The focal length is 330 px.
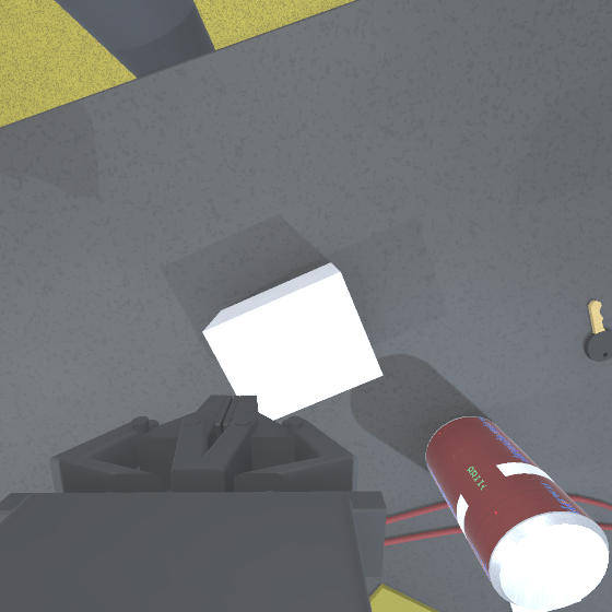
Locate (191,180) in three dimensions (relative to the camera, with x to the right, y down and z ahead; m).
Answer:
(-0.084, -0.092, 0.245)

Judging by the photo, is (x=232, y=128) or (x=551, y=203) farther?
(x=551, y=203)

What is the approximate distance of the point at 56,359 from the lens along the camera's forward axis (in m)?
0.273

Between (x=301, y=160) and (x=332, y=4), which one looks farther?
(x=332, y=4)

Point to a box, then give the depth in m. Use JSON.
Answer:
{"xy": [294, 343], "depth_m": 0.216}

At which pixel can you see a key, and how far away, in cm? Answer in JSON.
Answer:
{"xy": [599, 338], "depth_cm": 28.2}

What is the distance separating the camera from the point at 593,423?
0.305 meters

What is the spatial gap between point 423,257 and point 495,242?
0.058m

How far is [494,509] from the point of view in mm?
213

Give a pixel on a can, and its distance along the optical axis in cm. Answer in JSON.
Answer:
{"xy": [516, 517], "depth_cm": 20.1}

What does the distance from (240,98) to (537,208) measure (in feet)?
0.777

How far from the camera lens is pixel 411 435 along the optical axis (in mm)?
302

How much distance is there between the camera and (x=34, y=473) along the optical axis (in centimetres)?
29.7

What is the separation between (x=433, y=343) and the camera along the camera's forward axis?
281 mm

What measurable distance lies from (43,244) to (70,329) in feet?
0.224

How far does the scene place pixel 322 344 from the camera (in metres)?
0.217

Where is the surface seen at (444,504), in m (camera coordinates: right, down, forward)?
(0.132, 0.189, 0.316)

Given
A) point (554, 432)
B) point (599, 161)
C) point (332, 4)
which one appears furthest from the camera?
point (332, 4)

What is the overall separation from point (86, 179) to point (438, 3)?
10.77 inches

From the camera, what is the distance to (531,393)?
0.971 ft
